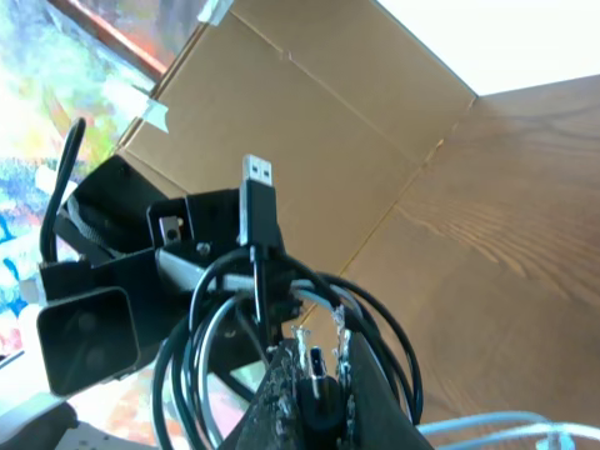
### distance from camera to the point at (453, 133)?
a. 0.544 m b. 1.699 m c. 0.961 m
c

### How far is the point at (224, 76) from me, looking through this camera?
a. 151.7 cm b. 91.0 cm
b

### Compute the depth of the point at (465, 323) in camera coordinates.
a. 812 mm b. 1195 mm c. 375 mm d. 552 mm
d

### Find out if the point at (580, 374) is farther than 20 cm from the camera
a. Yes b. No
a

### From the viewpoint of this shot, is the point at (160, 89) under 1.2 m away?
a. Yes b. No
a

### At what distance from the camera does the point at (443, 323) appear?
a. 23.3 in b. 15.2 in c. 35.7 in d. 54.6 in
a

